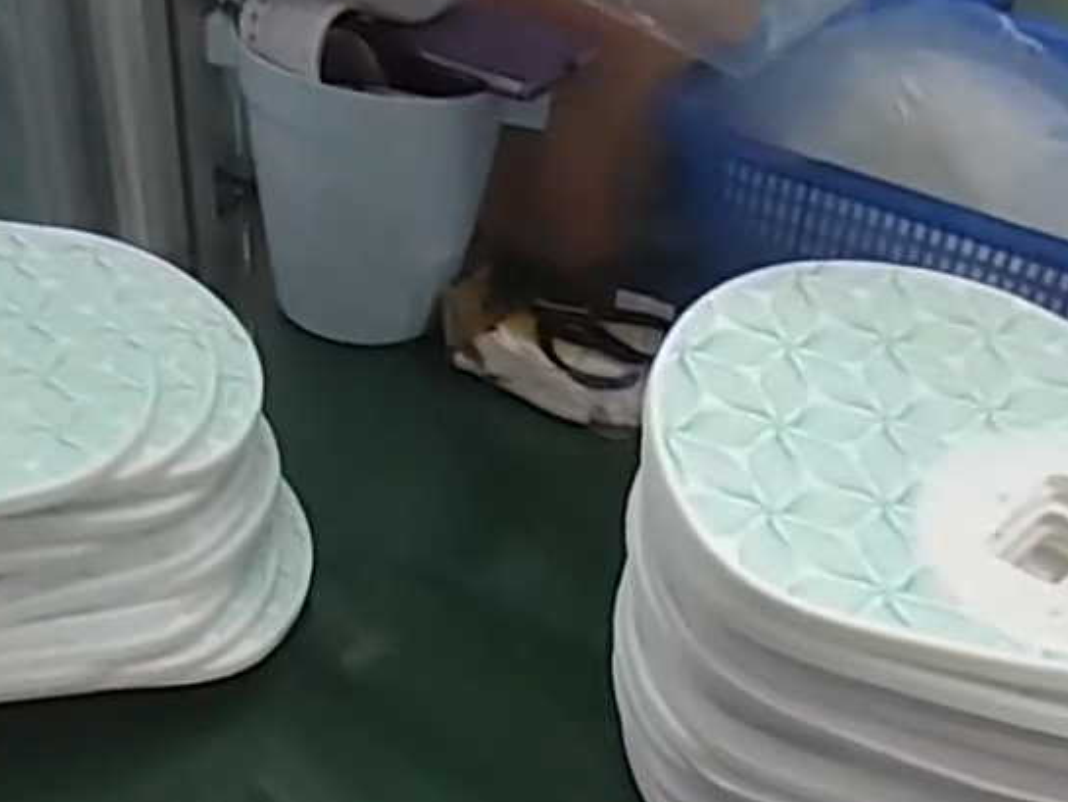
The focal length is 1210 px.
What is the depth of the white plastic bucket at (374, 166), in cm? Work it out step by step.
Endpoints: (315, 0), (317, 338)
Real size: about 18.4 cm
Size in the image = sqrt((317 - 315)^2 + (338 - 0)^2) = 338 px
Distance = focal length * real size / size in the image = 1210 * 18.4 / 338 = 65.9 cm
